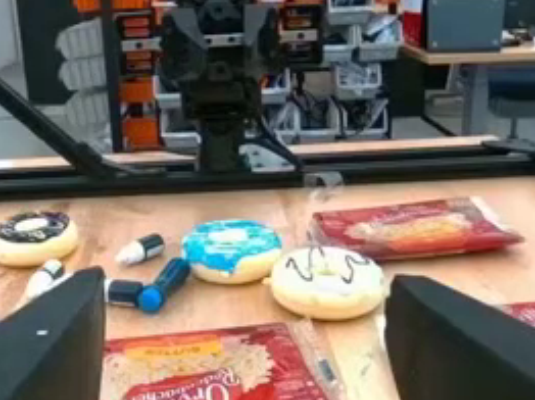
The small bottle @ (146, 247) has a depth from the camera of 591 mm.
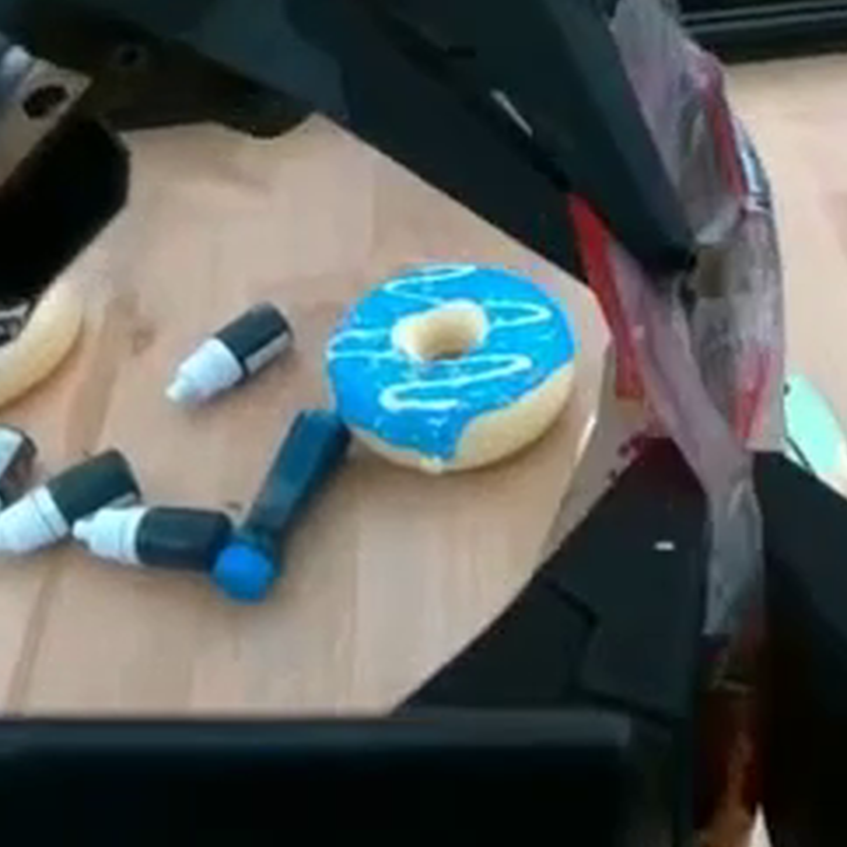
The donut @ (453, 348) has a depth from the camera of 385 mm.
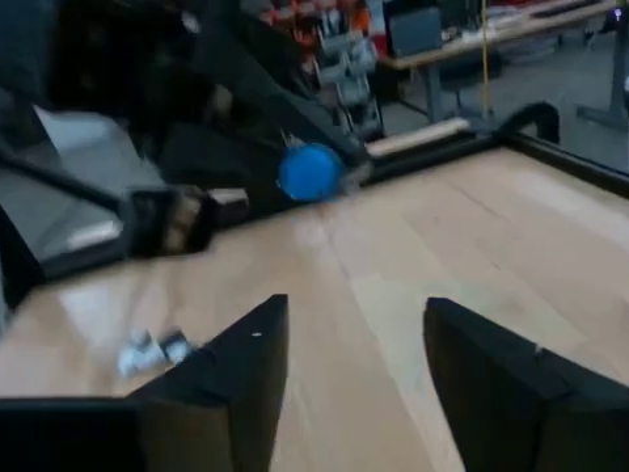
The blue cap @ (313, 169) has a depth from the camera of 156 mm.
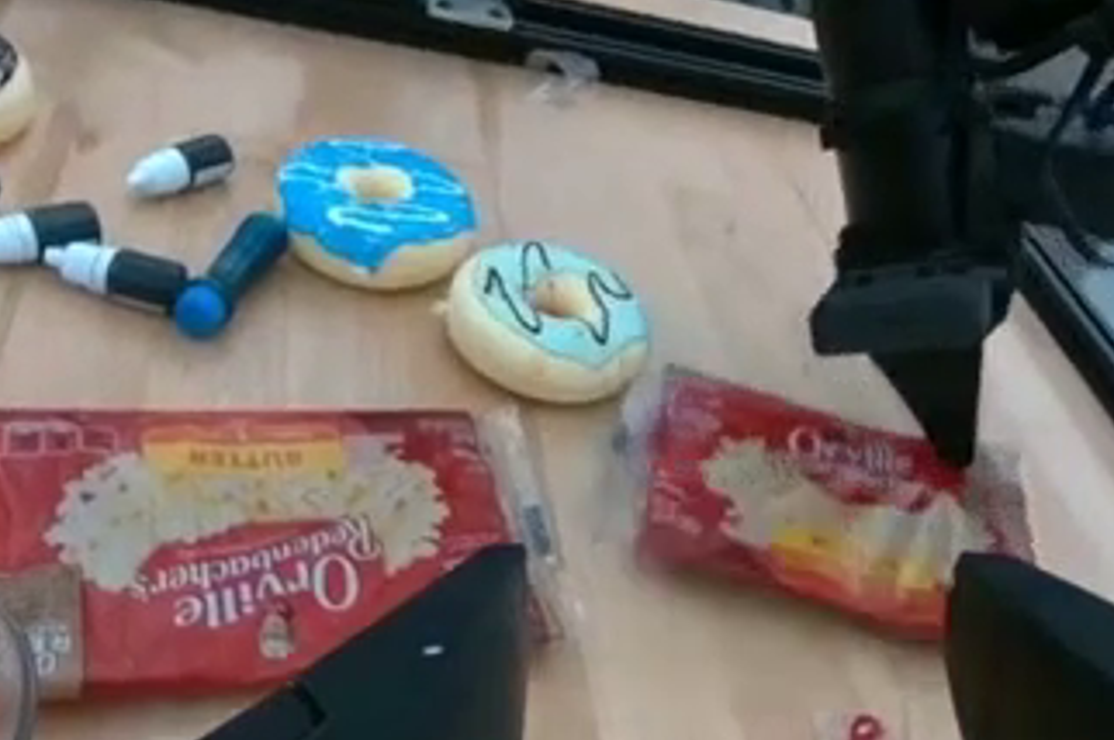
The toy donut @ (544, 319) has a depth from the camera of 434 mm.
